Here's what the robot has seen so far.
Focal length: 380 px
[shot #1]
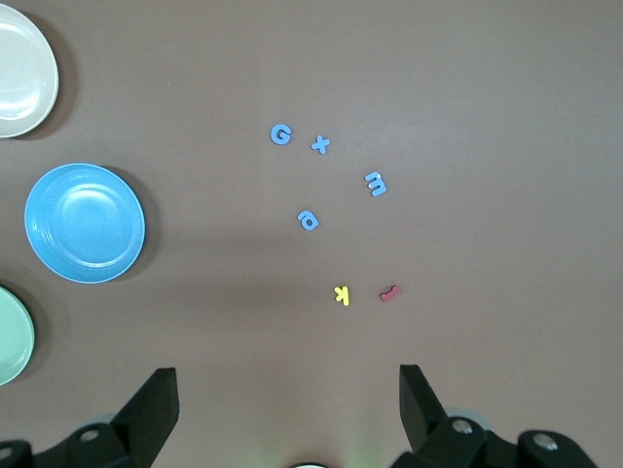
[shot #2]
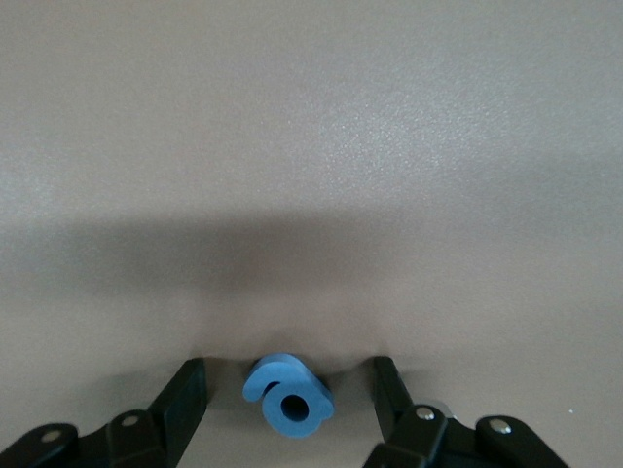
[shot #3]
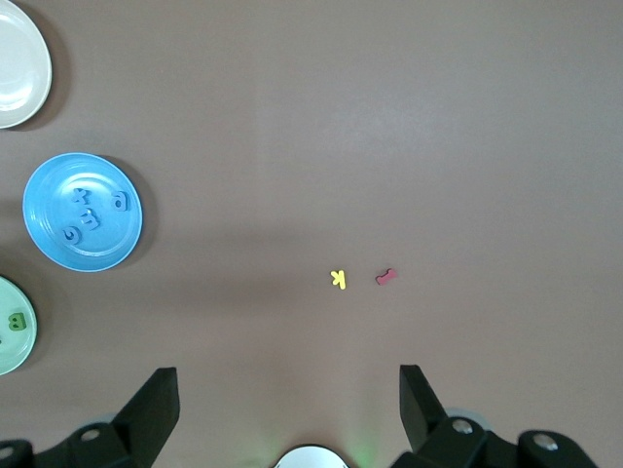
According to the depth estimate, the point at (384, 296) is 26 in from the camera.
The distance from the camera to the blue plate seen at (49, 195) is 25 in.
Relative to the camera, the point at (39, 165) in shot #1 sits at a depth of 25 in.
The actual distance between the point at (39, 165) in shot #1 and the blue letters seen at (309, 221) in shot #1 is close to 18 in.
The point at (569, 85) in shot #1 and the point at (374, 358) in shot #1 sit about 21 in from each other.
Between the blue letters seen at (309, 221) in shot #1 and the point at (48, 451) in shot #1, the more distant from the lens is the blue letters seen at (309, 221) in shot #1.
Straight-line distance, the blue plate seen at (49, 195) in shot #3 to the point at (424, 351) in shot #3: 28 in.
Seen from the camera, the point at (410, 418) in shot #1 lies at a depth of 5 in.
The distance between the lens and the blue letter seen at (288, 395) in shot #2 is 6 in.
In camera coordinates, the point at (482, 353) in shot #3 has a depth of 27 in.
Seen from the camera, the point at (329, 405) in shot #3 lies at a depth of 27 in.
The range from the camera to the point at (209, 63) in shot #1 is 23 in.
